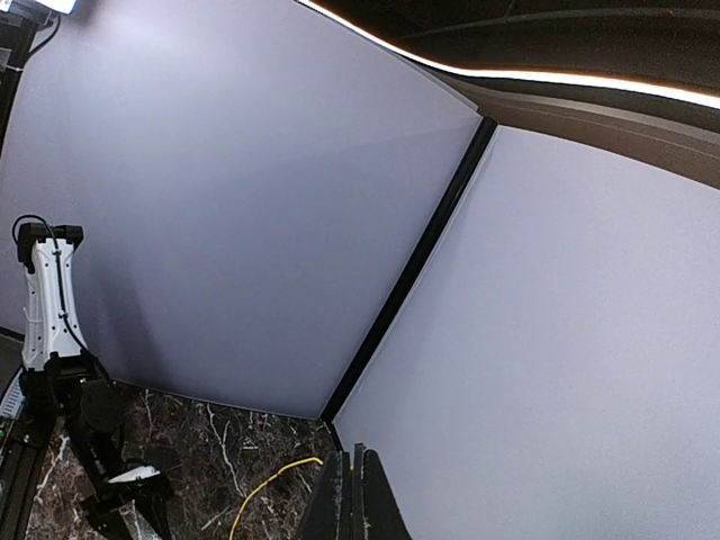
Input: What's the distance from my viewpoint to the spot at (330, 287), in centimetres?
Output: The spot at (330, 287) sits about 93.8 cm away.
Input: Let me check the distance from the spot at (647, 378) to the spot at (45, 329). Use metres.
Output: Estimated: 0.841 m.
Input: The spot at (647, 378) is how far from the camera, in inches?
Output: Depth: 16.3 in.
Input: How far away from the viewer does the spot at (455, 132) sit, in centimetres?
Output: Somewhere near 86.3 cm.
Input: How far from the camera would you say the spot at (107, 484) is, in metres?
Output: About 0.354 m from the camera.
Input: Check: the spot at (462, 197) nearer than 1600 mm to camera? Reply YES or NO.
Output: YES
